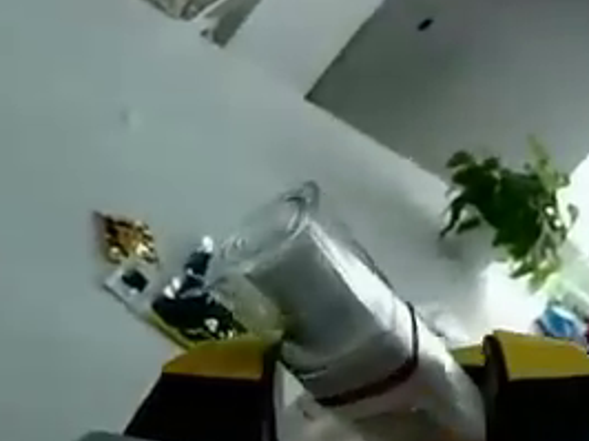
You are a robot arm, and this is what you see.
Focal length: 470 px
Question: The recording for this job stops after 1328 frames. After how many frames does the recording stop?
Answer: 1328 frames

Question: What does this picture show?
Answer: A gripper with yellow-and-black jaws is at a clear, shiny bundle with a dark band around it, above a pale surface with small shiny packets and a green leafy plant nearby.

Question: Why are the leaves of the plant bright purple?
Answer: They aren't purple; they're green.

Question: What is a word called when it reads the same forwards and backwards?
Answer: It is called a palindrome.

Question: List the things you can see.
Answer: Gripper jaws, a banded clear bundle, shiny packets, a leafy plant, a pale surface

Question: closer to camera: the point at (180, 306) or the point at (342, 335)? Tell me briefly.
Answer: It's the point at (342, 335).

